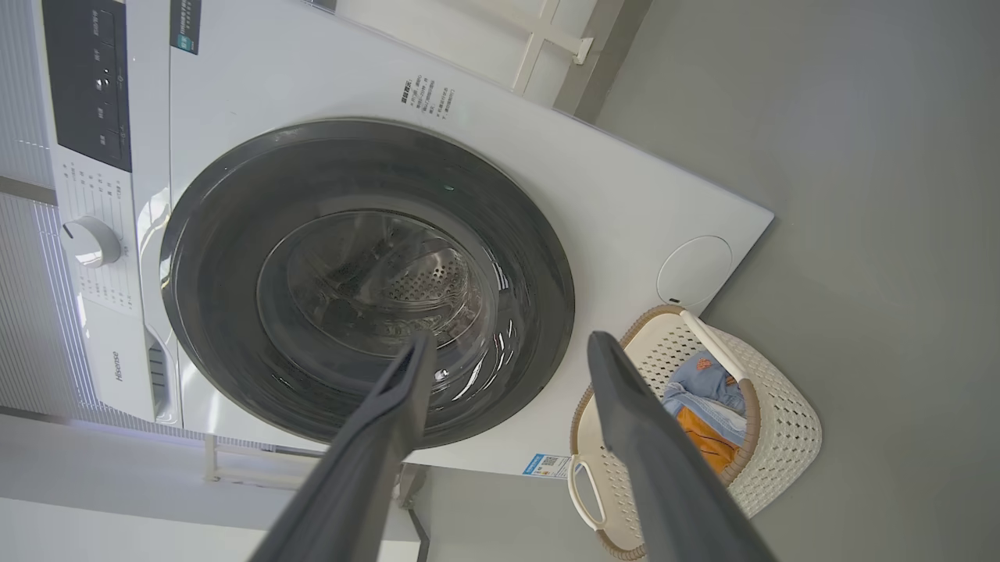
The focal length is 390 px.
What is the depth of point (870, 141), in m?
0.411
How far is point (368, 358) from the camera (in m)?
0.553
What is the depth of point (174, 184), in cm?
36.8
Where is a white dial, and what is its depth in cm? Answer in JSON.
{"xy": [90, 242], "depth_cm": 38.0}
